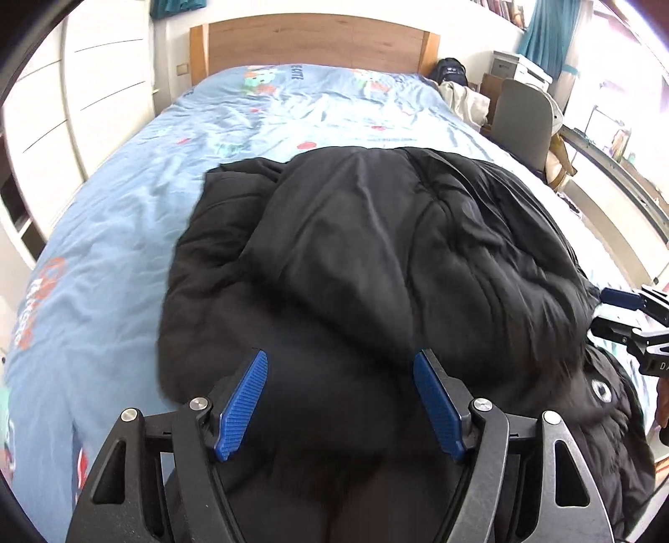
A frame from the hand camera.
Please report how much more distance separates the camera from the grey chair at (522, 121) than from the large black padded coat at (376, 259). Use metres. Roughly is fine.

by 0.75 metres

How far does the camera sit from the blue bed cover at (126, 234) in metres? Roughly is fine.

Roughly 0.29 metres.

Okay, how far behind the surface at (287, 336) does the surface at (157, 186) sit in metres? Roughly is fine.

It's 0.23 metres deeper.

How far is the surface at (238, 120) from me, looking through this camera in metres? Roughly is fine.

That's 0.61 metres.

Give me the direct distance from the large black padded coat at (376, 259) to the blue bed cover at (126, 234). Use metres. Roughly is fine.

It comes to 0.39 metres.

